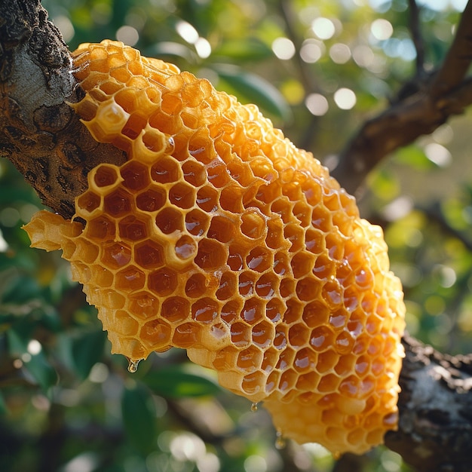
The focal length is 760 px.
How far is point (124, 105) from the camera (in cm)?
12.4
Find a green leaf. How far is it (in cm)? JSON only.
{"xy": [254, 90], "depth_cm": 21.0}
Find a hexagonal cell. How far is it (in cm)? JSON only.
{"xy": [210, 255], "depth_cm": 13.1}
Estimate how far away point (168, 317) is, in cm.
13.0
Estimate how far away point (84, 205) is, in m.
0.125
